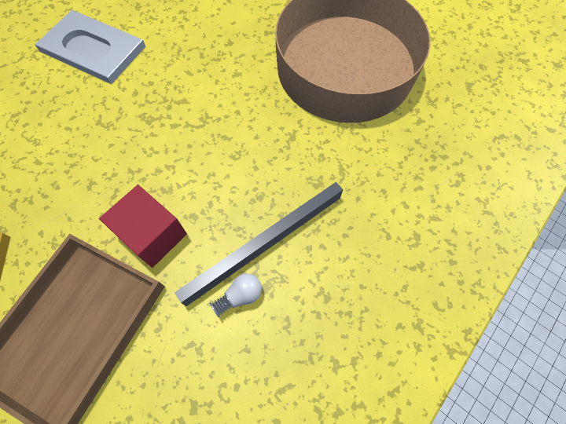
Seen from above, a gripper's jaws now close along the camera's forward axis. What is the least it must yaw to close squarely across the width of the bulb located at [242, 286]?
34 deg.
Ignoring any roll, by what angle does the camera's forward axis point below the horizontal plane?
67 deg.
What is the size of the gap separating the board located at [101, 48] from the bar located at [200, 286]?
19.7 cm.
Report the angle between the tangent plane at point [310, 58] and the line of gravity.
90 deg.
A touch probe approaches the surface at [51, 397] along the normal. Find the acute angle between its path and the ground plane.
90 deg.
